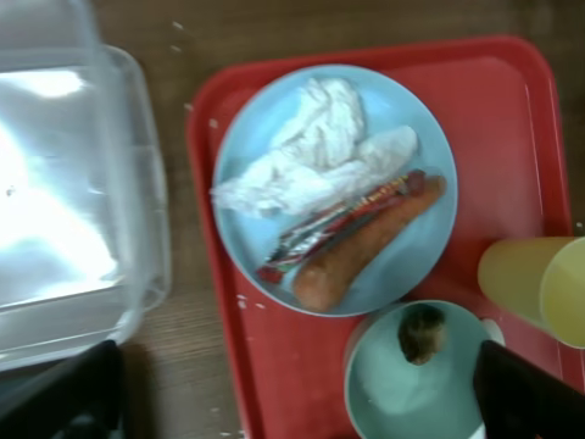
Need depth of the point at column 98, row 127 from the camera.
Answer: 0.282 meters
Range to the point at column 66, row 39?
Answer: 0.278 meters
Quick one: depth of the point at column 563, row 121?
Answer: 0.340 meters
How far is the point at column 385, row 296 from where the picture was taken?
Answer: 0.305 meters
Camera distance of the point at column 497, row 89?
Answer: 0.328 meters
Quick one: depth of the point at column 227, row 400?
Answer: 0.312 meters
